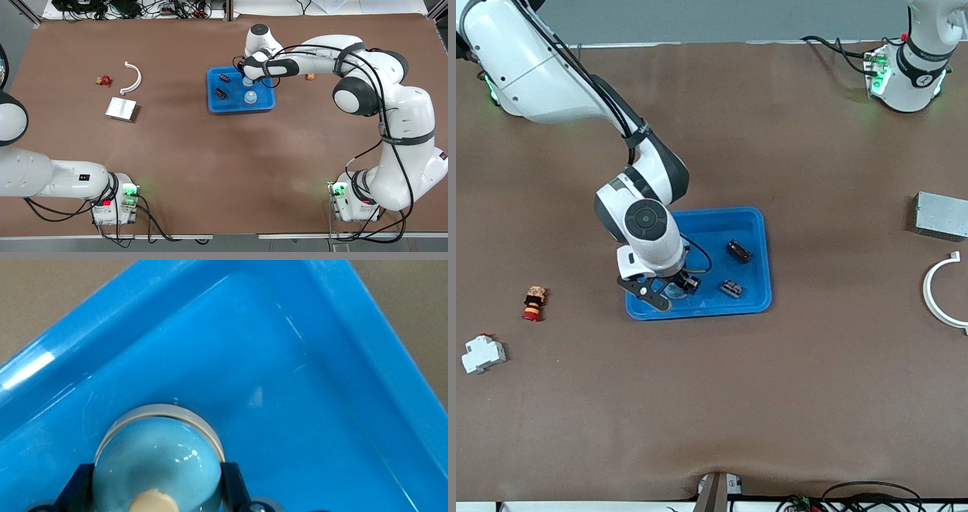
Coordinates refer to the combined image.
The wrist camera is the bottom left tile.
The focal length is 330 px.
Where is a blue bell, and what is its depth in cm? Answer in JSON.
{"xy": [155, 486], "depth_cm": 12.5}
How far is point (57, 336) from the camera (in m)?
0.124
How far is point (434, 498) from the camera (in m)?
0.149
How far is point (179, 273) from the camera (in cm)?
12.1
